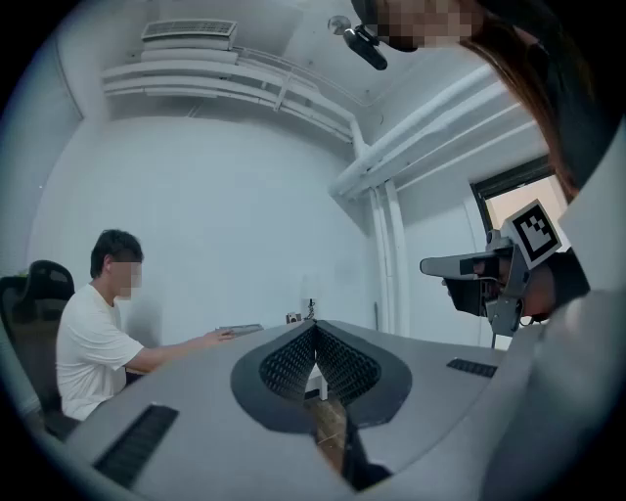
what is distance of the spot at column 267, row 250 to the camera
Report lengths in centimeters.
104.0

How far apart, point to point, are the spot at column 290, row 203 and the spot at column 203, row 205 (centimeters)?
67.1

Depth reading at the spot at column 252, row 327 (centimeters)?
75.1

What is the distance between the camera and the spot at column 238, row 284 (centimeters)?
89.7

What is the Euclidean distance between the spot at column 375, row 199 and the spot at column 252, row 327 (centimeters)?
142.2

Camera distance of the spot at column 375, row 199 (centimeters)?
129.9

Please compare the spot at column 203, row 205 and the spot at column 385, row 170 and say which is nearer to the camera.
spot at column 203, row 205

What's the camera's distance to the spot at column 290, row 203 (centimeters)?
121.0

